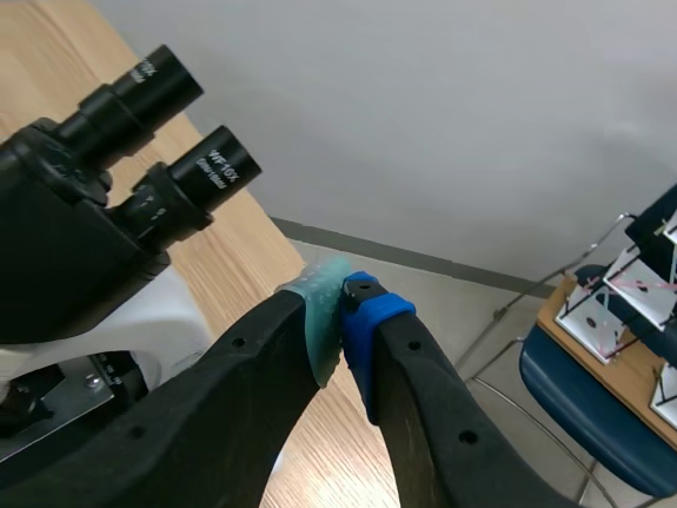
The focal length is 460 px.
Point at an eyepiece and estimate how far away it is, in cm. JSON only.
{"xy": [115, 120], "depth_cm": 21.8}
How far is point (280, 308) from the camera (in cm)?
10.1
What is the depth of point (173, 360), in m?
0.325
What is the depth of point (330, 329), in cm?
12.0
